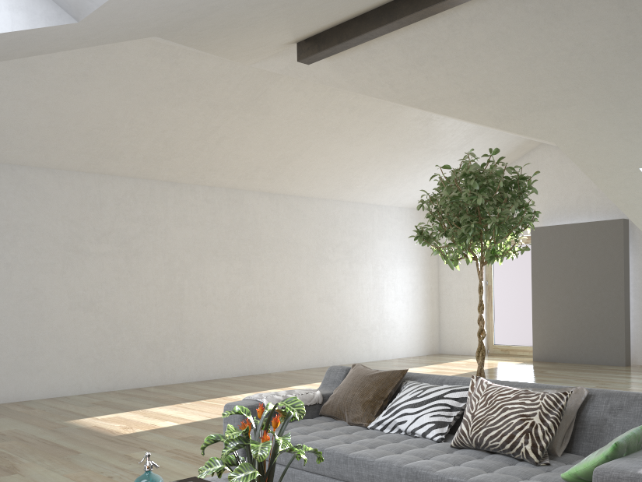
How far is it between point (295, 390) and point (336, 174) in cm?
684

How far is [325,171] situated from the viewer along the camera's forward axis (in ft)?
34.9

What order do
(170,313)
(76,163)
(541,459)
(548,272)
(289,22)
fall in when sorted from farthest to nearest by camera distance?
(548,272)
(170,313)
(76,163)
(289,22)
(541,459)

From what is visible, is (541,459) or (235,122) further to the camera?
(235,122)

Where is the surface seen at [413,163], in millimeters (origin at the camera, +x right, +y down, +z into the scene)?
(1487, -1237, 11162)

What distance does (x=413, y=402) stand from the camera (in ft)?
11.8

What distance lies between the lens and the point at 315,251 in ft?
37.2

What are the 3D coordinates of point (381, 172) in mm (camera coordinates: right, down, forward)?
(977, -1087, 11178)

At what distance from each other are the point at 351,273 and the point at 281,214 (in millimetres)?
1735

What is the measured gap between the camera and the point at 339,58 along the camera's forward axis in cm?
719

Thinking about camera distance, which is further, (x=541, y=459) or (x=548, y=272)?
(x=548, y=272)

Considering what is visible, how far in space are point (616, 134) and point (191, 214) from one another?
5.66 meters

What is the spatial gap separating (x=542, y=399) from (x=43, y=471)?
3466 millimetres

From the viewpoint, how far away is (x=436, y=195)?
4.39m

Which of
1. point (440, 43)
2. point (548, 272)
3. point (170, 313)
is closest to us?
point (440, 43)

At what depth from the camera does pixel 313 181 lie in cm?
1083

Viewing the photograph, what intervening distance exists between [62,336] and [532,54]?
623 centimetres

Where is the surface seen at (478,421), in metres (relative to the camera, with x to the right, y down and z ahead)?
(0.73, 0.83, 3.10)

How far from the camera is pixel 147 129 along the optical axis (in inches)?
332

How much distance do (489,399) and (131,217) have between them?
704 centimetres

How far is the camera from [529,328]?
1197 cm

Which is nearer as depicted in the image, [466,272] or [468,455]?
[468,455]

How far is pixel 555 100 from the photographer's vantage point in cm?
681
